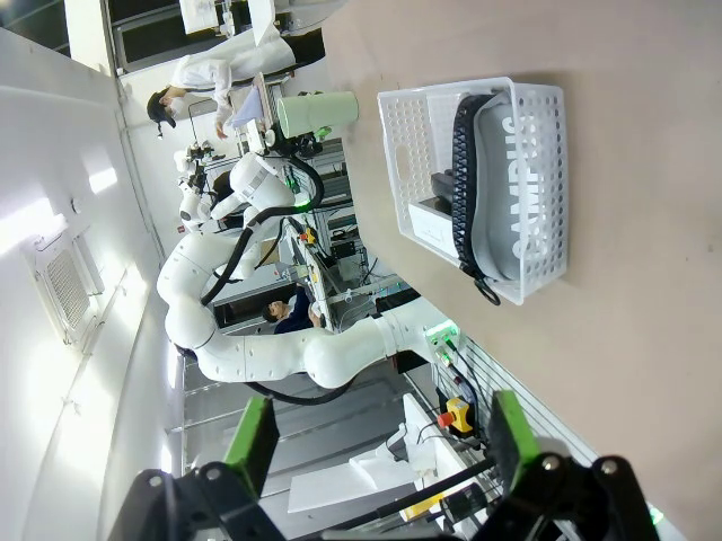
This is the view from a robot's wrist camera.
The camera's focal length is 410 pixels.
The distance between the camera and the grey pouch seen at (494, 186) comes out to 0.38 meters.
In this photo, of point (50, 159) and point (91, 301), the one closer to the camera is point (50, 159).
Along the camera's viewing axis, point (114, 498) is 2.14 meters out.
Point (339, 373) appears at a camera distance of 0.91 meters.
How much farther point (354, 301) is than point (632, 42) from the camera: 2.52 meters.
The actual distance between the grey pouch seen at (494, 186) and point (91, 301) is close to 3.41 meters.
